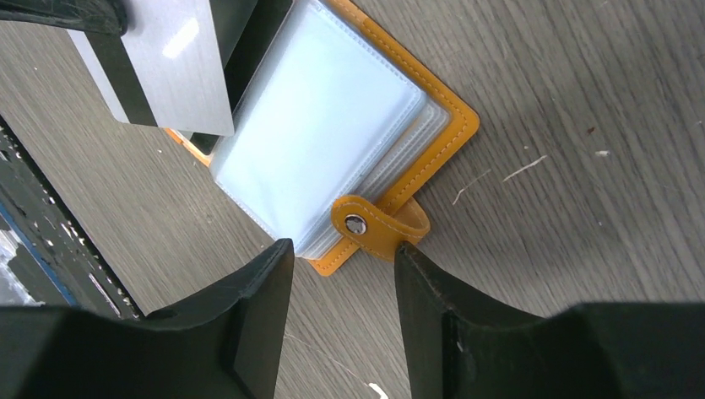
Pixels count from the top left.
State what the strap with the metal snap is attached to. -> The tan-orange card holder
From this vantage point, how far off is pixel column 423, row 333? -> 9 cm
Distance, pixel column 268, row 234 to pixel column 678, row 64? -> 16 cm
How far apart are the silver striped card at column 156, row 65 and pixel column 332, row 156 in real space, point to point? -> 7 cm
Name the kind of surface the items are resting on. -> A grey wood-grain surface
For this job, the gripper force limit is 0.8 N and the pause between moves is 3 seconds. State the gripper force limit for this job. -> The gripper force limit is 0.8 N.
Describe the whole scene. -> A tan-orange card holder with clear plastic sleeves and a snap strap lies open on a grey wood-grain surface. A silver card with a dark stripe is at the upper left, next to a black object, and two black gripper fingers reach in from the bottom edge. Part of a dark, scuffed object is visible at the left edge.
